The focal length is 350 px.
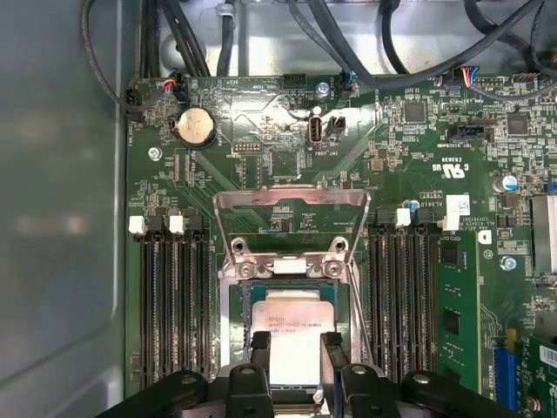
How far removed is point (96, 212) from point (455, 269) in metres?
0.176

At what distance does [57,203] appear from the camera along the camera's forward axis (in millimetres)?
136

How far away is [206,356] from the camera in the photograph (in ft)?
0.609

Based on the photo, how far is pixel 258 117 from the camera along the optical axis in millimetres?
194

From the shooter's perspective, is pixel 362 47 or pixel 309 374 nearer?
pixel 309 374

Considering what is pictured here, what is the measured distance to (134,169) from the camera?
0.192m

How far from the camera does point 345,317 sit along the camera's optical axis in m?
0.185

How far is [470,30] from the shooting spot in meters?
0.210

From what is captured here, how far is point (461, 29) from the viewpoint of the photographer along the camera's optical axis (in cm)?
21.0

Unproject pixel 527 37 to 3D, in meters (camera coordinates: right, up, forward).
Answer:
(0.143, 0.100, 0.194)

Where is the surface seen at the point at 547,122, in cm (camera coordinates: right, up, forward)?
(15.3, 5.1, 19.3)

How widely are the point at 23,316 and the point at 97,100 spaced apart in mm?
104

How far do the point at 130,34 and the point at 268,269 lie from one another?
0.519 ft

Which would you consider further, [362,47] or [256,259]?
[362,47]

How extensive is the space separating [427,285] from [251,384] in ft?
0.396

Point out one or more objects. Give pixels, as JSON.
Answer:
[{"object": "cpu cover", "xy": [292, 199]}]

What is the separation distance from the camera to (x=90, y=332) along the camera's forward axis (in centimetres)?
15.9
